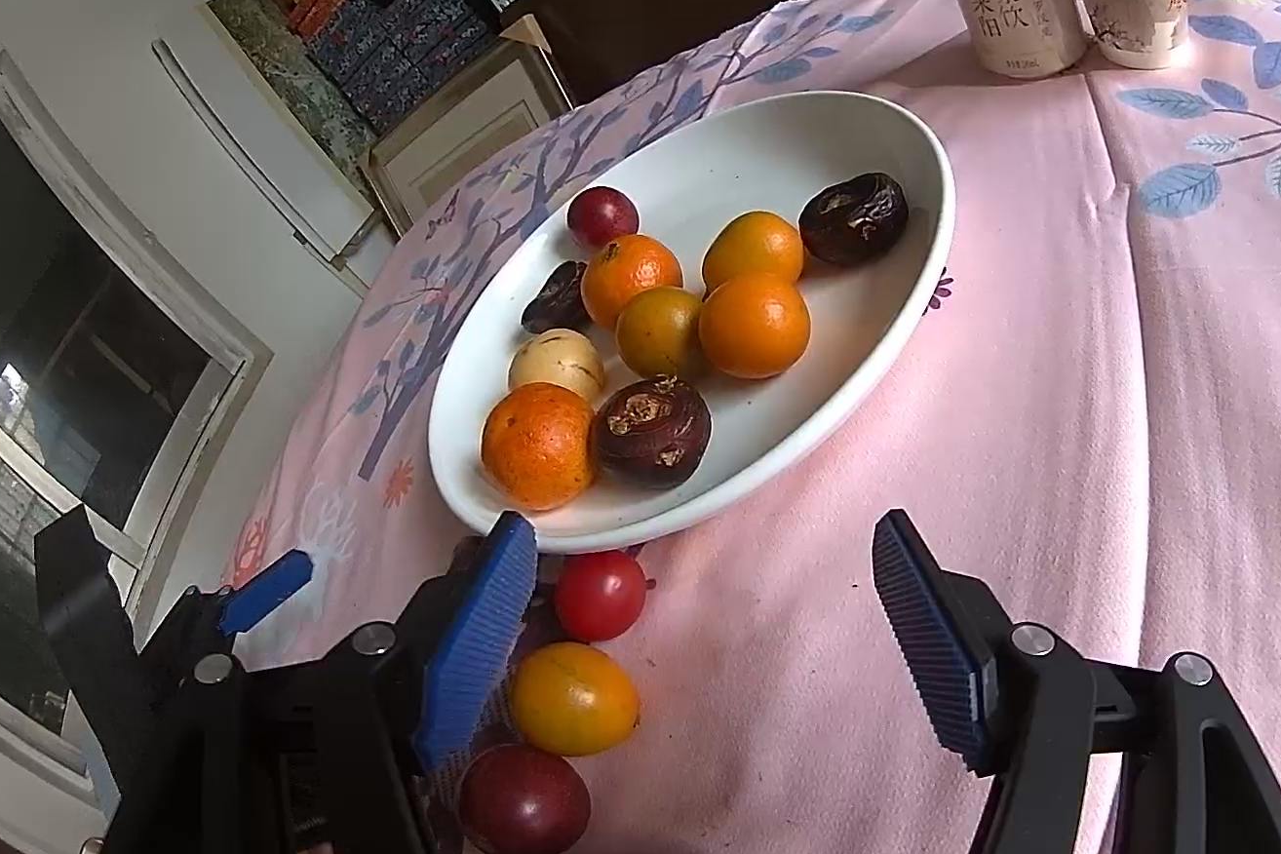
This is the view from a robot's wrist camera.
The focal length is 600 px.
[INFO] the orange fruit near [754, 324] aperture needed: 3.7 centimetres
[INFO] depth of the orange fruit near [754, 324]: 19.2 centimetres
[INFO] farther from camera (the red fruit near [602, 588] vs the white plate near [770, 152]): The white plate
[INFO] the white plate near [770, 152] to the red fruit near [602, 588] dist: 23.1 centimetres
